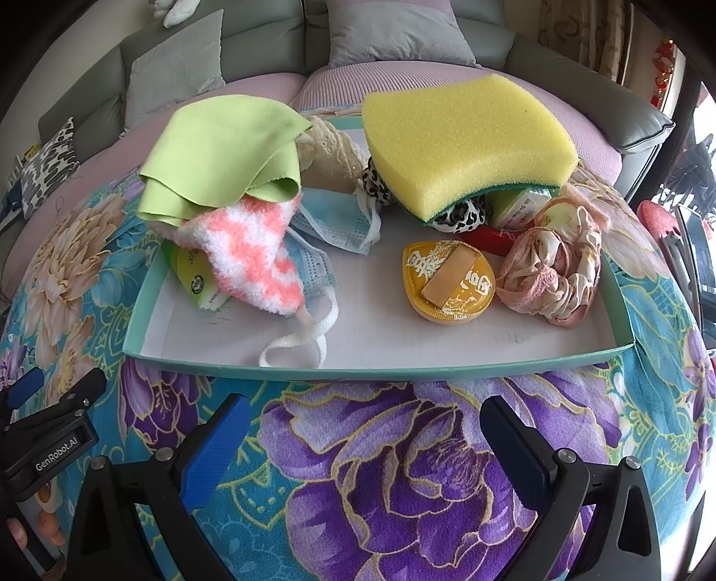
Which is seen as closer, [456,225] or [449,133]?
[449,133]

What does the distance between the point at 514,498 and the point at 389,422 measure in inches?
2.99

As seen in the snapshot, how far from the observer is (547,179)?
100mm

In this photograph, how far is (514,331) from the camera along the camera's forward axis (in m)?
0.136

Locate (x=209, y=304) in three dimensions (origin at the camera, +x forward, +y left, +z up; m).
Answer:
(0.139, 0.087, 0.007)

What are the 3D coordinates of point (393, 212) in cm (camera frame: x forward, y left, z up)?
(18.0, -2.1, 7.2)

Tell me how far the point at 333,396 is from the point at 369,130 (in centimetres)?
12.5

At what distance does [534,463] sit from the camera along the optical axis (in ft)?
0.198

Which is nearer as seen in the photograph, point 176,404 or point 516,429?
point 516,429

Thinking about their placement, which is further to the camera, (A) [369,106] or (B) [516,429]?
(A) [369,106]

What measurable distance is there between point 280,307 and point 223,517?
0.113 meters

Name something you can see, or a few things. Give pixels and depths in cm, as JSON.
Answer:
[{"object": "green-yellow packet", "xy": [192, 273], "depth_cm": 13.6}, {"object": "pink-and-white fuzzy sock", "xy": [254, 250], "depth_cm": 10.4}, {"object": "tray", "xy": [358, 373], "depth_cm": 10.6}, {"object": "leopard-print scrunchie", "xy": [461, 216], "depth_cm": 13.5}]

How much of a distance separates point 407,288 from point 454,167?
0.206ft

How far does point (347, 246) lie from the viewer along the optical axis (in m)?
0.158

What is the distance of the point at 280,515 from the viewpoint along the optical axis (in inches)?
3.90

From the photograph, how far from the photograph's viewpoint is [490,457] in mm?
108

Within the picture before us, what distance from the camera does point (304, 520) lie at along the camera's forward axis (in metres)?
0.098

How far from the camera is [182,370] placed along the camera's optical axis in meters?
0.121
